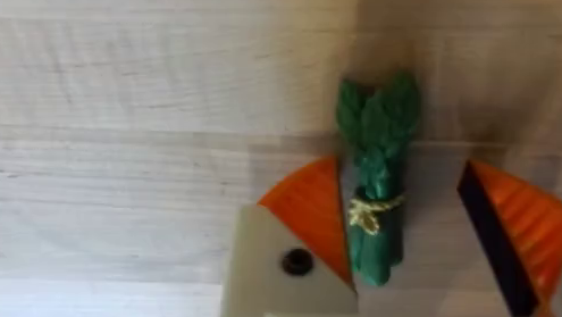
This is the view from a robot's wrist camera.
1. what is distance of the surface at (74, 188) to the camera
It's about 21.1 cm away.
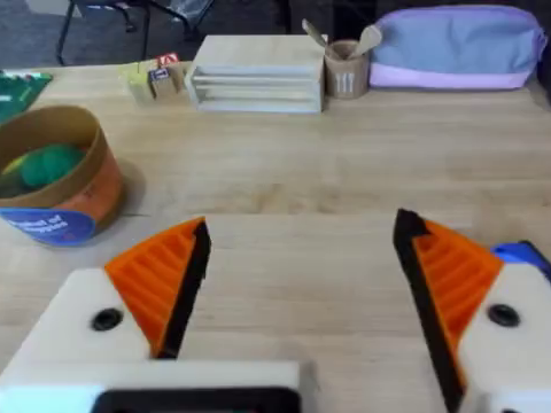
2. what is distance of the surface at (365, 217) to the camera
It's about 46.9 cm away.
